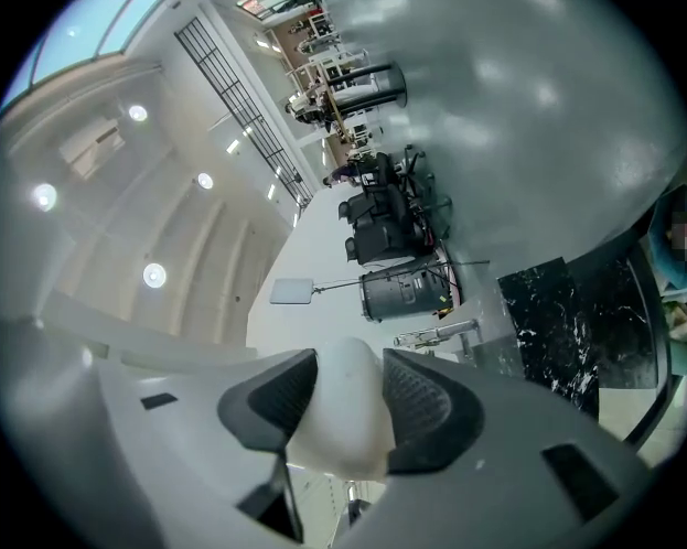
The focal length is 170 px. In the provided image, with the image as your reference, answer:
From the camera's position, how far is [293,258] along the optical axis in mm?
3296

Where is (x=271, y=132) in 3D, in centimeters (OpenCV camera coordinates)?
(-257.8, -500.6, 457.4)

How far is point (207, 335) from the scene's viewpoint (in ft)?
14.787

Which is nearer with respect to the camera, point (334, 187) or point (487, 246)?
point (487, 246)

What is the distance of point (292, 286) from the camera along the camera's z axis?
1.634m

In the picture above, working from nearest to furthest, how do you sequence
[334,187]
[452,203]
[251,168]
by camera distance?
[452,203]
[334,187]
[251,168]

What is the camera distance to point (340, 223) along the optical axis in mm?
3256

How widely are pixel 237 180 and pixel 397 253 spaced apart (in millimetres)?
7254

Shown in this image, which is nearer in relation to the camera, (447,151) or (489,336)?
(489,336)

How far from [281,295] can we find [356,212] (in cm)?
139.5

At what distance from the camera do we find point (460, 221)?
3.894 ft

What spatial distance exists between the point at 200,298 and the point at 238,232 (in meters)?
3.368

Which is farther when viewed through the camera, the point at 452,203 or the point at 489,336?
the point at 452,203

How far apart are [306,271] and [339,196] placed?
7.439 ft

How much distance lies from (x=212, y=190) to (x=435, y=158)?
804.0cm

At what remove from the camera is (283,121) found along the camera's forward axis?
407.7 cm

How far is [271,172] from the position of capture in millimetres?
6244

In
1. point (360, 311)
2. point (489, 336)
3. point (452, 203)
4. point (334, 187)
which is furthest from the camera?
point (334, 187)

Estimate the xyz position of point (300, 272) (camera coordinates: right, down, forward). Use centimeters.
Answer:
(-77.5, -2.9, 295.5)

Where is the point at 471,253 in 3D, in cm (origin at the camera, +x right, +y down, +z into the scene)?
(103.0, -16.9, 113.8)

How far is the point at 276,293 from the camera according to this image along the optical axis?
157.7 cm

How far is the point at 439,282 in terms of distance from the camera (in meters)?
1.610

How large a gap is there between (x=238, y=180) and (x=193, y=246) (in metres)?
3.304
